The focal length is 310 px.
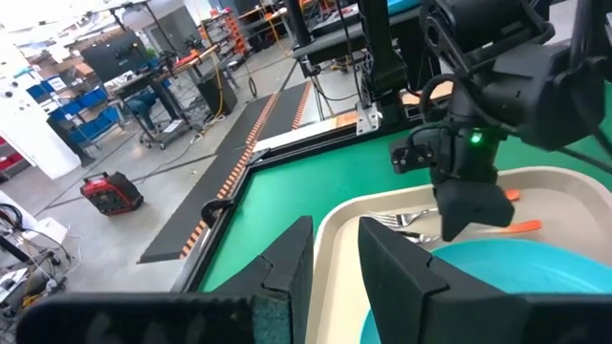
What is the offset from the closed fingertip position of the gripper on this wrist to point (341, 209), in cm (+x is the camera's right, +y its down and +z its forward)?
(4.9, 4.2, 44.4)

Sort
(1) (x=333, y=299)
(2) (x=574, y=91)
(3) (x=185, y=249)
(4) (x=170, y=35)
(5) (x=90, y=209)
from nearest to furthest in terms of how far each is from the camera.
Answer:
(2) (x=574, y=91) → (1) (x=333, y=299) → (3) (x=185, y=249) → (5) (x=90, y=209) → (4) (x=170, y=35)

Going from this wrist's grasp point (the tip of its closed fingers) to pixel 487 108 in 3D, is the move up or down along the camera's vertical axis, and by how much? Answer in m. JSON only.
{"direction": "up", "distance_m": 0.078}

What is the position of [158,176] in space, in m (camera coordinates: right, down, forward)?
(-2.079, 0.013, 4.253)

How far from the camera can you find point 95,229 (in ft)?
12.077

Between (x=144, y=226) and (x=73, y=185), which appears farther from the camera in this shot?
(x=73, y=185)

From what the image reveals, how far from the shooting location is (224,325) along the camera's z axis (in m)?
0.036

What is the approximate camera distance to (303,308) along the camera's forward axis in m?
0.081

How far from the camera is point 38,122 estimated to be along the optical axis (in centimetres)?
514.0

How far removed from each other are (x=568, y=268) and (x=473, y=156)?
153 mm

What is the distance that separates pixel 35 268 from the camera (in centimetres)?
299.3

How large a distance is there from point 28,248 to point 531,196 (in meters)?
4.353

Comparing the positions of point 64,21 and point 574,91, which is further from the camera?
point 64,21

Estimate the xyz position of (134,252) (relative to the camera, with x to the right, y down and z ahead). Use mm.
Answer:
(-1645, 730, 2894)

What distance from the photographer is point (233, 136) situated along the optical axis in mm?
4298

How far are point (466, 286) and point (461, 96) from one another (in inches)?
11.26

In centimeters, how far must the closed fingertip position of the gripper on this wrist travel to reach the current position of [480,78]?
23.6

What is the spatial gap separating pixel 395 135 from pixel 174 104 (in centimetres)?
530.8

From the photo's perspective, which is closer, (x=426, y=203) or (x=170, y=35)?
(x=426, y=203)

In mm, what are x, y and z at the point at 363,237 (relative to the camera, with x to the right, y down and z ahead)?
(17, 19, 97)

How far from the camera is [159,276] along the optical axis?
245.0 centimetres

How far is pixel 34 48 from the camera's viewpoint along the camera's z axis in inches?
192.45

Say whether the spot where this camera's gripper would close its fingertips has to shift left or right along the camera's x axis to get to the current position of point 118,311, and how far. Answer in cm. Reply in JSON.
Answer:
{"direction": "left", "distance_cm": 3.2}

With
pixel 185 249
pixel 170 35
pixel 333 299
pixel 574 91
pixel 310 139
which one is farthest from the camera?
pixel 170 35

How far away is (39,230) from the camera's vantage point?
11.209 ft

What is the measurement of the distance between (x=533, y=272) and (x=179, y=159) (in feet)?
15.197

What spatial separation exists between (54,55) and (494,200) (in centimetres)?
670.0
